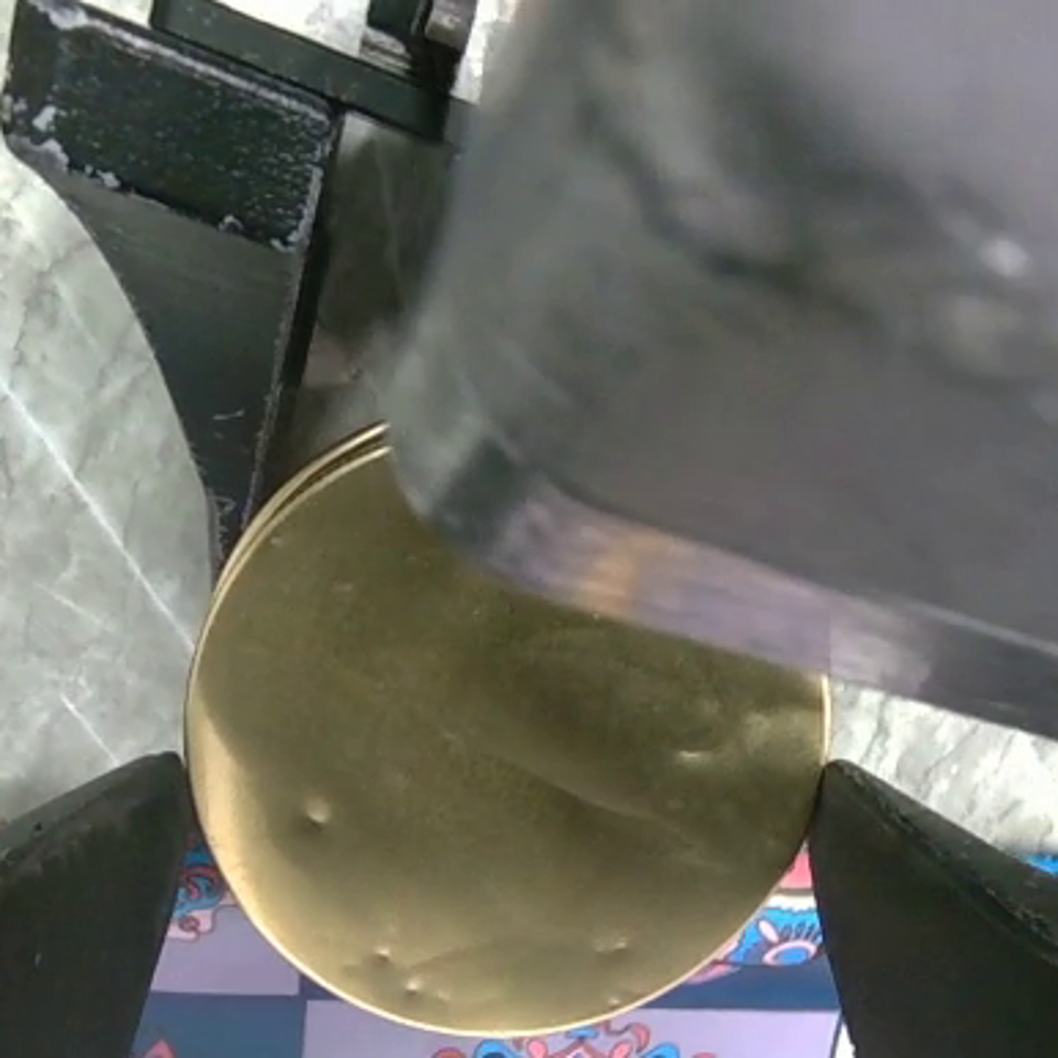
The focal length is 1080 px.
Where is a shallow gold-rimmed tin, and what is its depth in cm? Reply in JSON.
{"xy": [494, 807], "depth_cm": 13.5}
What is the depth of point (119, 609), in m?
0.189
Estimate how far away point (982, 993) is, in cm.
8.9
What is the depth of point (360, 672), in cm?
13.0
